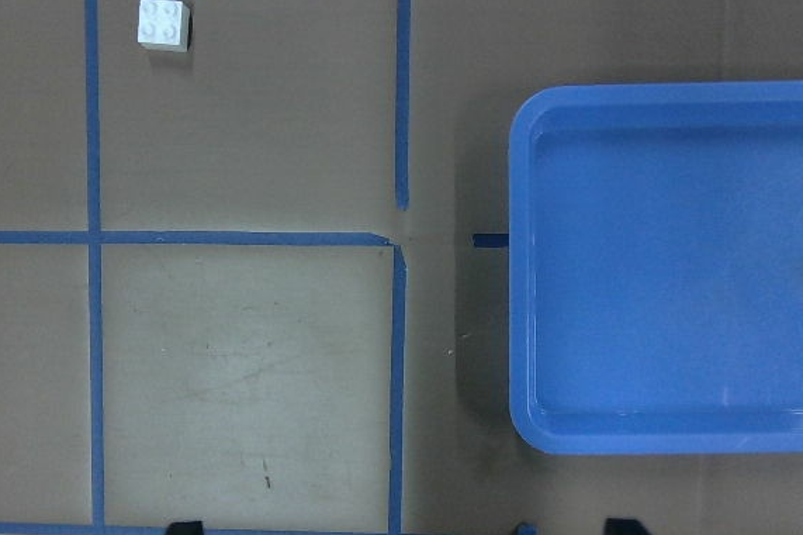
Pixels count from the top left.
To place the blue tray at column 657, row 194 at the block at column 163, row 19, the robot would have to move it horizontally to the left in the image.
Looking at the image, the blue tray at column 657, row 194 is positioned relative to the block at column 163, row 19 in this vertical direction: down.
